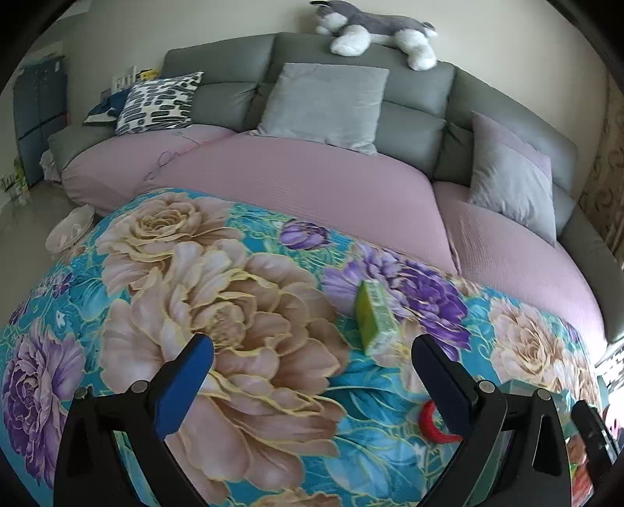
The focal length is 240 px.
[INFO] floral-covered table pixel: <242, 296>
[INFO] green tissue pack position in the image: <375, 317>
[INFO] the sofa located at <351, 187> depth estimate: 47.6 centimetres
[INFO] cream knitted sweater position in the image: Can't see any cream knitted sweater
